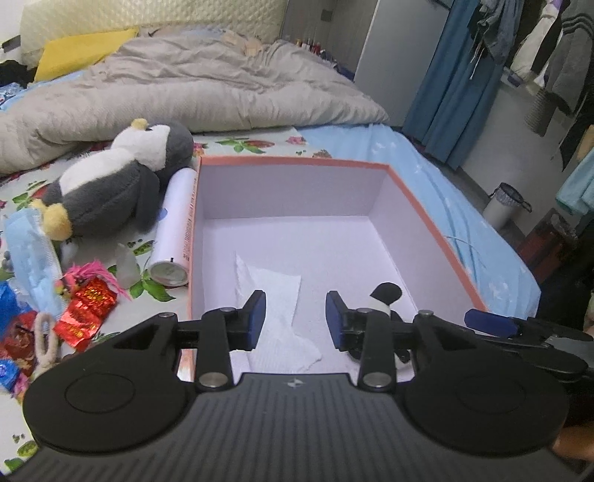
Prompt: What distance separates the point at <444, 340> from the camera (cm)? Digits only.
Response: 8.1

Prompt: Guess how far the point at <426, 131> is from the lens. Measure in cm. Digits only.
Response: 220.8

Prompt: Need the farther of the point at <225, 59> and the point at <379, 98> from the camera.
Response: point at <379, 98>

